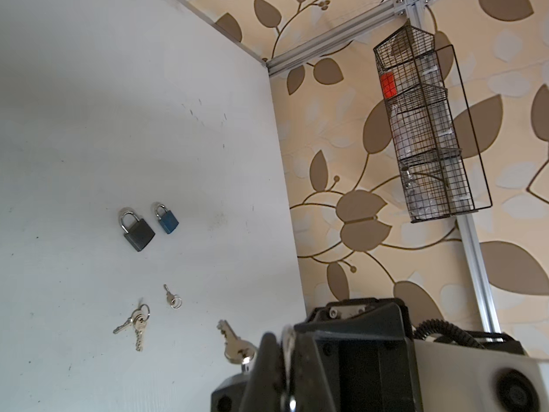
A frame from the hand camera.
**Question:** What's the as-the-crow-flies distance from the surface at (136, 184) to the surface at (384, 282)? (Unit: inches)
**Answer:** 23.9 inches.

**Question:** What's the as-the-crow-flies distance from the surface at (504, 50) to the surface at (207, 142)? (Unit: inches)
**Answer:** 26.4 inches.

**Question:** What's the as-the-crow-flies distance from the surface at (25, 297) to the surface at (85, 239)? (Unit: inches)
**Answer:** 2.9 inches.

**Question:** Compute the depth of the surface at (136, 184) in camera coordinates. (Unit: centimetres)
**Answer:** 42.5 centimetres.

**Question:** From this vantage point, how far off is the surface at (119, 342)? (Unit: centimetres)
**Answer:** 37.5 centimetres.

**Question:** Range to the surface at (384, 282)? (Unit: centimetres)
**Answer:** 74.1 centimetres.

